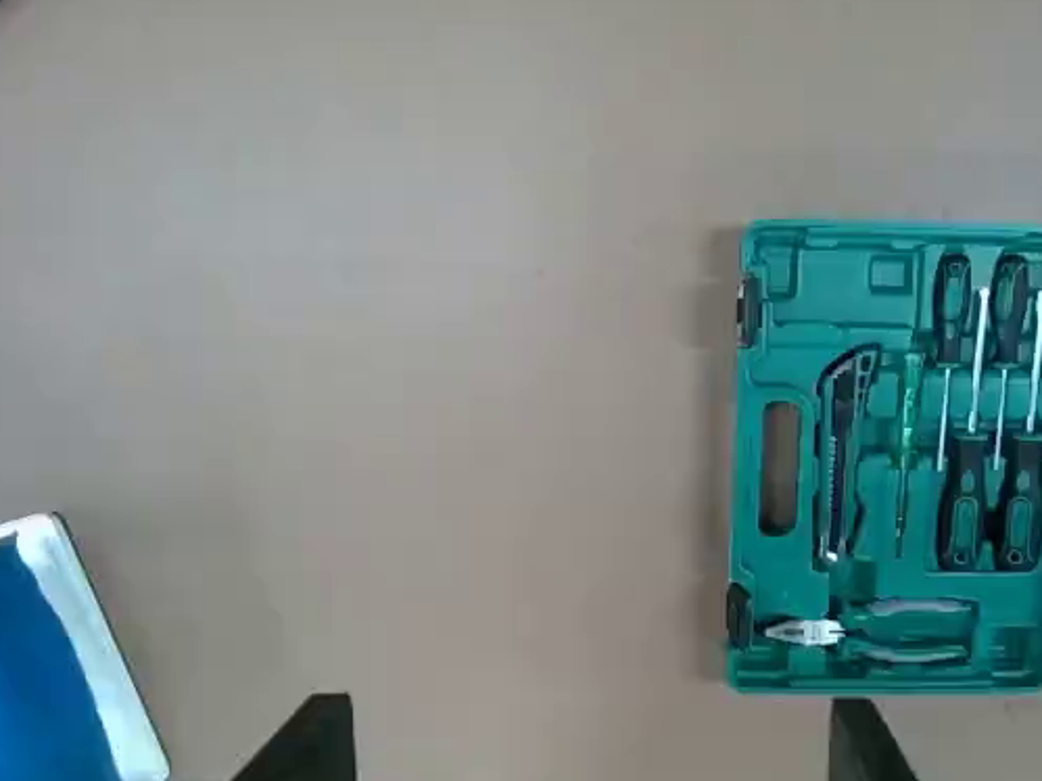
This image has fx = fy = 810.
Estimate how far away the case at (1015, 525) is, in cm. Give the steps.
Physical size ≈ 35.5 cm
Opposite edges: (1015, 226), (1015, 690)
Apparent size = 690 - 226 = 464 px
Distance from the camera = focal length * physical size / apparent size = 810 * 35.5 / 464 = 62.0 cm
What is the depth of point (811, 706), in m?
0.664
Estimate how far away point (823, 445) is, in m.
0.600
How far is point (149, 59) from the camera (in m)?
0.565
